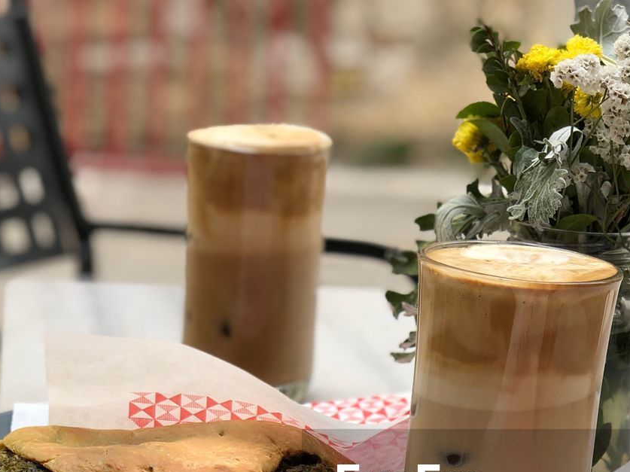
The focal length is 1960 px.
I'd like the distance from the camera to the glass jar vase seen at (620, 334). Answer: 95.1 centimetres or so.
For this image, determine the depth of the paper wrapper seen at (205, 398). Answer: It's roughly 93.8 centimetres from the lens.
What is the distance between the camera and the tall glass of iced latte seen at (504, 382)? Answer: Its depth is about 83.9 centimetres.
